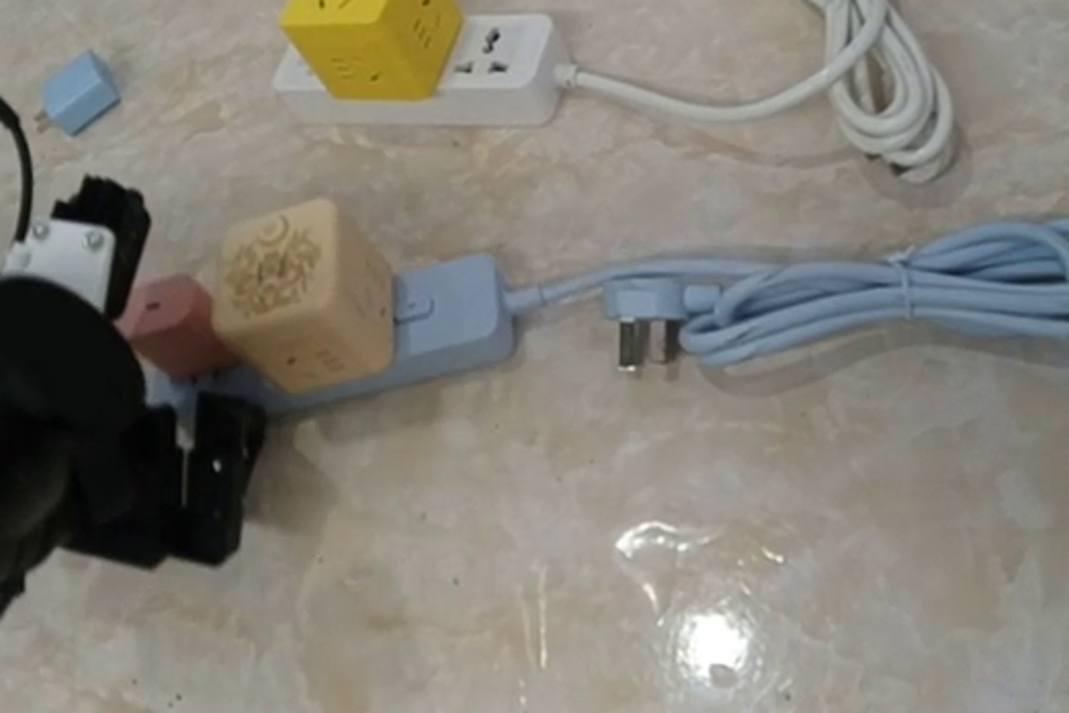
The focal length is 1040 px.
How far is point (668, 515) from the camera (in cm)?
39.5
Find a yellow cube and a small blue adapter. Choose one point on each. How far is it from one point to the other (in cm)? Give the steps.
Yellow cube: at (367, 11), depth ≈ 46.6 cm
Small blue adapter: at (78, 91), depth ≈ 62.4 cm
Offset in the image plane ≈ 22.2 cm
Depth offset = 62.4 - 46.6 = 15.8 cm
Total distance = √(offset in the image plane² + depth offset²) = √(22.2² + 15.8²) = 27.2 cm
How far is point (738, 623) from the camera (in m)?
0.365
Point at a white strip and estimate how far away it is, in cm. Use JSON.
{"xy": [490, 68], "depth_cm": 51.0}
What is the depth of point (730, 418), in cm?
40.9
